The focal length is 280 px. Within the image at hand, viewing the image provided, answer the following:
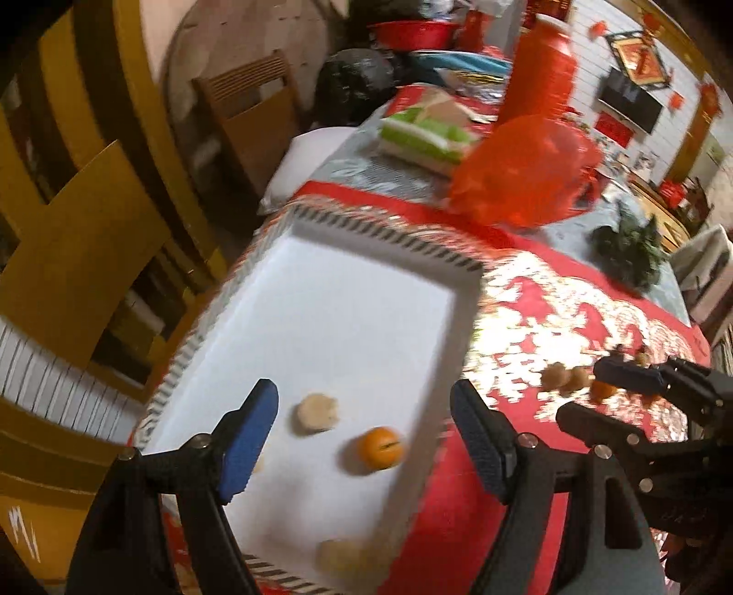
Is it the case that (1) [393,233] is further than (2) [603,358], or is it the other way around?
(1) [393,233]

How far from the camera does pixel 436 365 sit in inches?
9.54

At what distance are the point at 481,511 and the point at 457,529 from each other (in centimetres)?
2.5

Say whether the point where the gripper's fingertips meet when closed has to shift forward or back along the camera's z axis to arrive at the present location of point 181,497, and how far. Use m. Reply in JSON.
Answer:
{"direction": "back", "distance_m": 0.081}

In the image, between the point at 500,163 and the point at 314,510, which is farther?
the point at 500,163

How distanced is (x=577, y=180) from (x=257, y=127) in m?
0.734

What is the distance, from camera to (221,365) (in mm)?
233

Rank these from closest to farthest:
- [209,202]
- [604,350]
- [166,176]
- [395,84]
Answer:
[604,350] → [166,176] → [209,202] → [395,84]

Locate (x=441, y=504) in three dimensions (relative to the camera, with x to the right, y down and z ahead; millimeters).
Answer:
(62, 159, 180)

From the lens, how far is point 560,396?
0.226 m

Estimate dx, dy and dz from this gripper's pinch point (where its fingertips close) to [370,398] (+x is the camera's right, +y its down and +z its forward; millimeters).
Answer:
(6, 41, 96)

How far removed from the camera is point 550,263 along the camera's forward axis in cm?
31.9

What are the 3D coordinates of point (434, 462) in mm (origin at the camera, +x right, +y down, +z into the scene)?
(49, 108, 171)

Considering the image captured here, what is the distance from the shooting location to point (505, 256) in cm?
31.8

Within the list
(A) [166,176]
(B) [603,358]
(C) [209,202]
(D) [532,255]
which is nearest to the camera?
(B) [603,358]

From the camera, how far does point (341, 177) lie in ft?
1.310

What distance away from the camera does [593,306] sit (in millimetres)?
287

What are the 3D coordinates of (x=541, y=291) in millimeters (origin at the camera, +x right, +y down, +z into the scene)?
(216, -20, 293)

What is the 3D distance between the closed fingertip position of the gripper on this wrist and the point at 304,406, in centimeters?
9.5

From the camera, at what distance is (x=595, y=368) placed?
14.2 cm

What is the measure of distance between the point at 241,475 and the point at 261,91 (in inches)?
38.78

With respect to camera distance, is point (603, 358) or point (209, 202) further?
point (209, 202)

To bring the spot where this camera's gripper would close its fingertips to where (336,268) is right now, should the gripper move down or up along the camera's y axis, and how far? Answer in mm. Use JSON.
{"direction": "up", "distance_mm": 76}

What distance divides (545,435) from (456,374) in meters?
0.119

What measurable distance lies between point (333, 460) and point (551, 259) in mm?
362

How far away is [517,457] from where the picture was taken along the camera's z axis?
6.6 cm

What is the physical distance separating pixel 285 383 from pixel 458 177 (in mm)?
325
